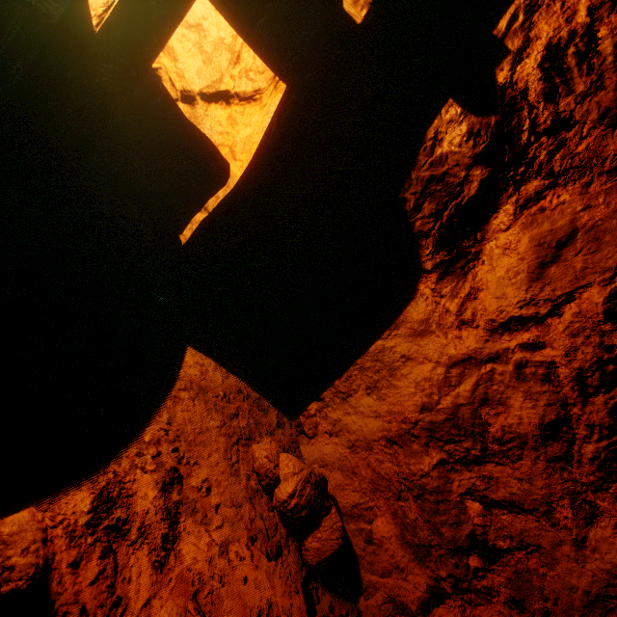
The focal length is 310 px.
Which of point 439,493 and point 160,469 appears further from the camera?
point 439,493

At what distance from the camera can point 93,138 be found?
1428mm

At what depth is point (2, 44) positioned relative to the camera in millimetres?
1260

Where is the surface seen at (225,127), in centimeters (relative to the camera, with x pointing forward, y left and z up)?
(206, 56, 121)

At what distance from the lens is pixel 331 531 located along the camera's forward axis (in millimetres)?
1457

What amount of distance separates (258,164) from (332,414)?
154 cm

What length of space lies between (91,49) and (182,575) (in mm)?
1937

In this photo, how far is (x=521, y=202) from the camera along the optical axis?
1339 mm

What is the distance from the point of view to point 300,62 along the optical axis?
162 centimetres

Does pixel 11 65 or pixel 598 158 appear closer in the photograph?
pixel 598 158

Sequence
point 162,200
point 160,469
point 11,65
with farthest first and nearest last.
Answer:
point 162,200, point 11,65, point 160,469

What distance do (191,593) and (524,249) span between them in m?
1.80

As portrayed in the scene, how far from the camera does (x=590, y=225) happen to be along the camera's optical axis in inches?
49.4

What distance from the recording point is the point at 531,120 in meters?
1.21

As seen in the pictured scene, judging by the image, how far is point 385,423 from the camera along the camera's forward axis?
5.31 feet

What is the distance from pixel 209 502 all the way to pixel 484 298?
151cm

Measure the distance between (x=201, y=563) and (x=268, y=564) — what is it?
340 mm

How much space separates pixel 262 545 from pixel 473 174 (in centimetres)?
181

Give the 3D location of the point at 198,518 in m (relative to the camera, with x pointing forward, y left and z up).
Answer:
(1.15, 0.41, -0.78)

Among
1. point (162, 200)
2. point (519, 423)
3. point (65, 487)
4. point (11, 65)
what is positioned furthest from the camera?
point (162, 200)

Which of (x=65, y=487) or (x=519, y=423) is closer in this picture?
(x=65, y=487)

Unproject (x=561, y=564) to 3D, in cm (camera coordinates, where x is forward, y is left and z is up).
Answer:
(125, -102, -104)

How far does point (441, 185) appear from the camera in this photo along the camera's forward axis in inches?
54.8
